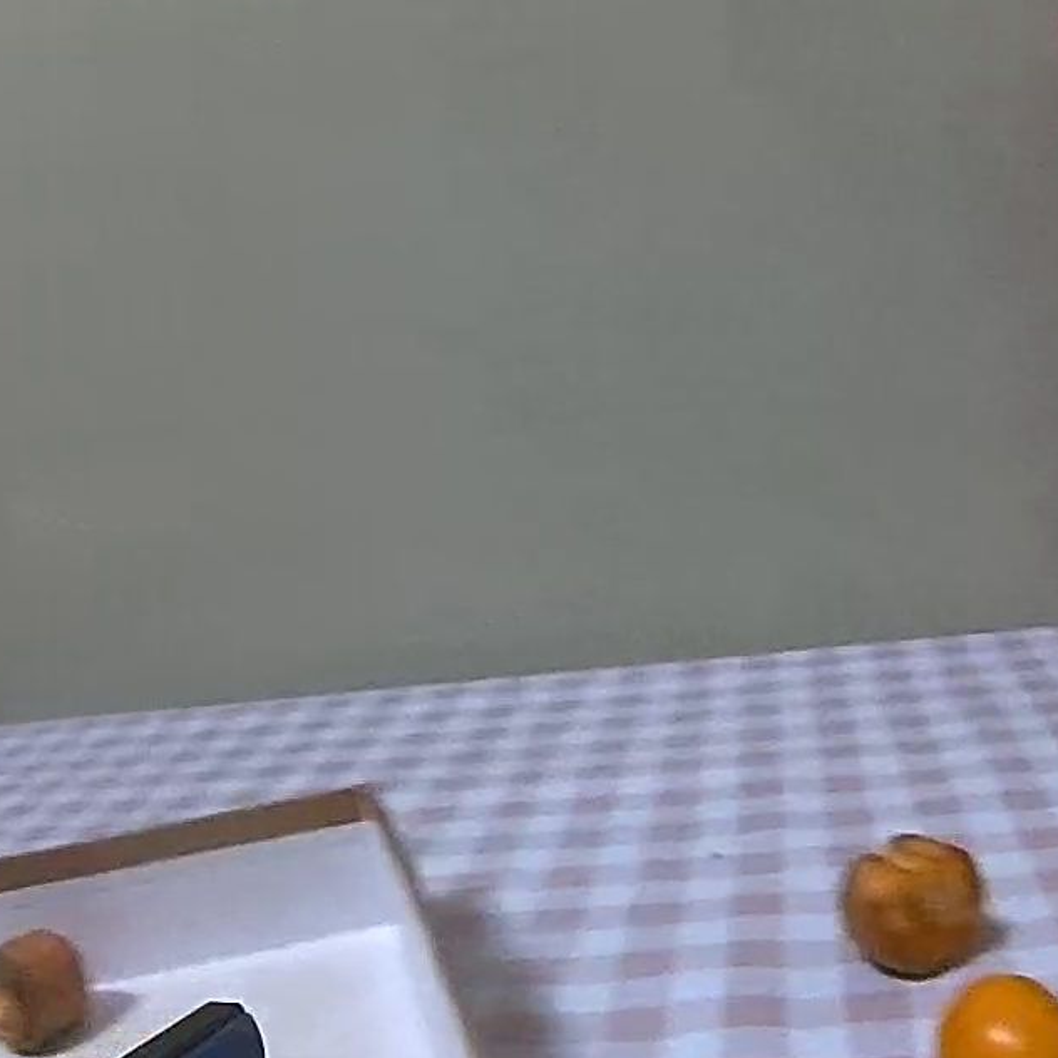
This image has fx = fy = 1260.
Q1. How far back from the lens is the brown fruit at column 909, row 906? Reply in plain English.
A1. Maybe 29.8 centimeters.

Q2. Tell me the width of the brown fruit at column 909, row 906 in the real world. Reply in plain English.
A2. Somewhere near 3.5 centimeters.

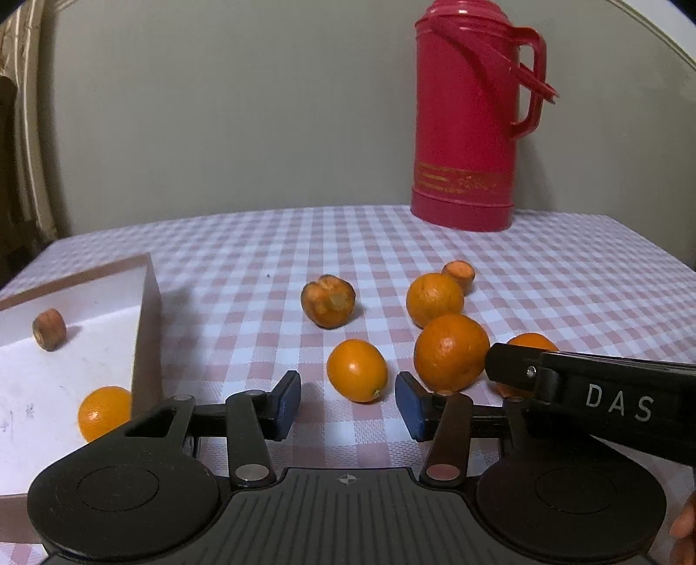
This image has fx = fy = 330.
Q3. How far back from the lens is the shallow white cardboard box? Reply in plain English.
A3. Maybe 22.5 centimeters.

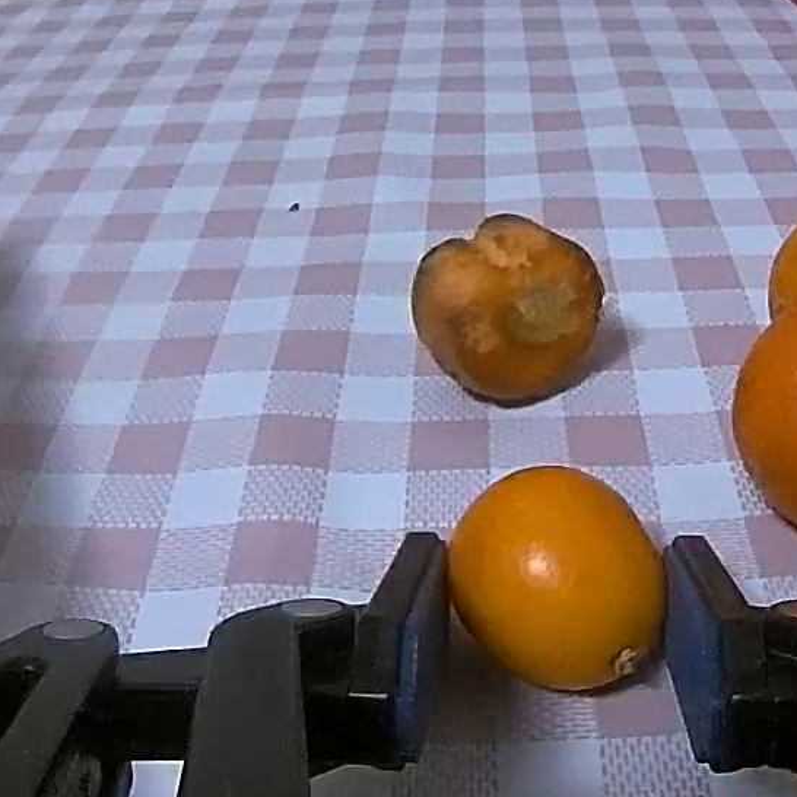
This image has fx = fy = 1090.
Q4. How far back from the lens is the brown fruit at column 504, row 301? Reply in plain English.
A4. Maybe 20.1 centimeters.

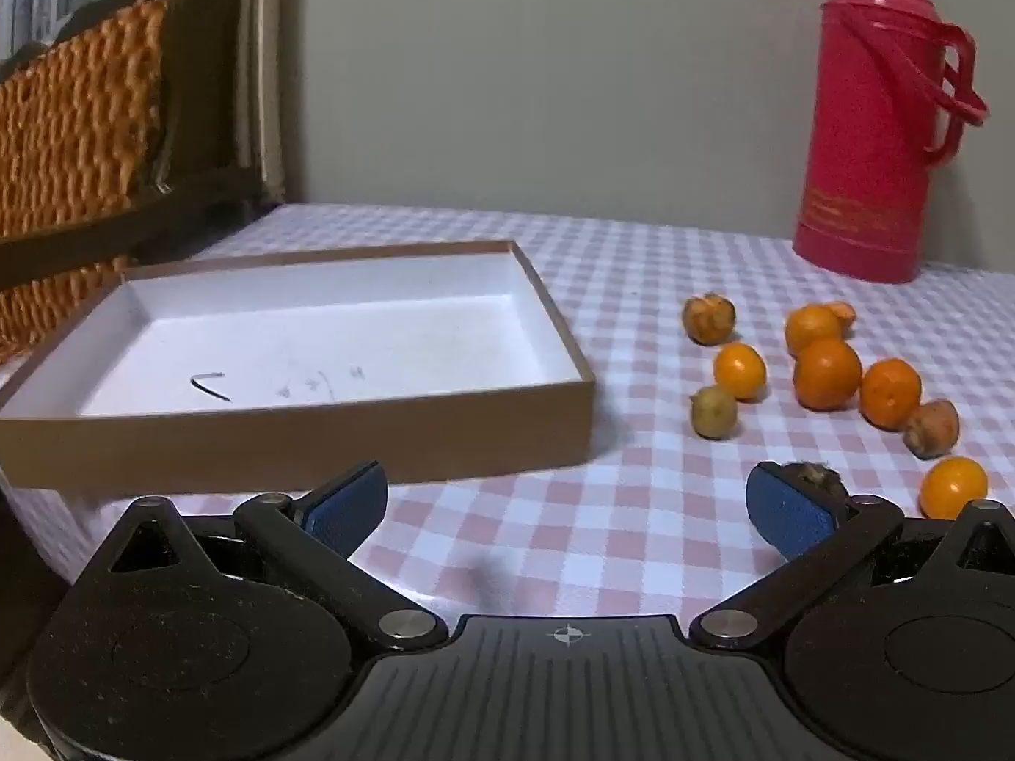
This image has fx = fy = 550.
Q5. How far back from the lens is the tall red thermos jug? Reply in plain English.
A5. Maybe 41.9 centimeters.

